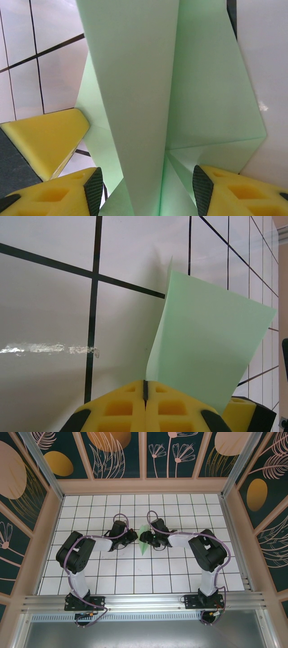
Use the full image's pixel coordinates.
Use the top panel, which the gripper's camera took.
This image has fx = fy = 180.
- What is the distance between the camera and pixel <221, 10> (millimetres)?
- 79 mm
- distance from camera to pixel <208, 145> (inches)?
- 3.6 in
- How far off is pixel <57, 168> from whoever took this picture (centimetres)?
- 9.1 cm
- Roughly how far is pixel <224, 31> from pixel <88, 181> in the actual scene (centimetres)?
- 8.9 cm
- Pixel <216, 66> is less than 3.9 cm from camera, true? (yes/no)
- no
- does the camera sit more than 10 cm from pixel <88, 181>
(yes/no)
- no
